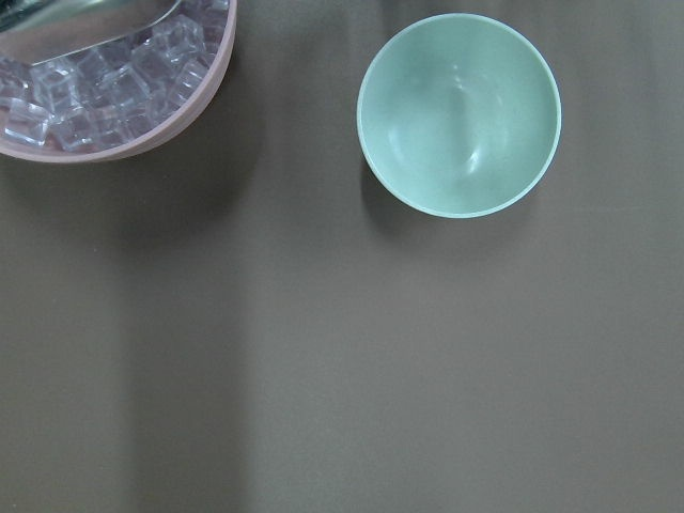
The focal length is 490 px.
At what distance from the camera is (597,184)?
1.251ft

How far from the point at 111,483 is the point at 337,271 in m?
0.232

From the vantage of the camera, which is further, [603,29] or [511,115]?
[603,29]

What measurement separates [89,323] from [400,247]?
0.241 metres

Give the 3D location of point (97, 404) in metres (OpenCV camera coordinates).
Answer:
(-0.184, 0.112, 0.371)

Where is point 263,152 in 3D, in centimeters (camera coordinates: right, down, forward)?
(-6.1, -7.8, 37.5)

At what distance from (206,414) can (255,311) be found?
0.086 metres

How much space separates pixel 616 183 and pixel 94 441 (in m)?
0.443

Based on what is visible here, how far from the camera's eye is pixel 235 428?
0.373 metres

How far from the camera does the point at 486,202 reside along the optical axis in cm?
33.7

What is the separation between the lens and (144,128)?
0.321 metres

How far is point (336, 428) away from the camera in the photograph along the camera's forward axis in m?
0.375

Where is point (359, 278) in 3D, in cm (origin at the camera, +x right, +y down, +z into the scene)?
(1.2, 1.8, 37.7)

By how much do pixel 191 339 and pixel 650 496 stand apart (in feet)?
1.226

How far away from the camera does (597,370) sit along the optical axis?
1.249 feet

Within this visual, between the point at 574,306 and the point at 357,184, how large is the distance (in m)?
0.192

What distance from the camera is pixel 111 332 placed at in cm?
37.1

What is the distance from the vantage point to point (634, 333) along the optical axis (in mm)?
382

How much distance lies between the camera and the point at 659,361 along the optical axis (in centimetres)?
38.2
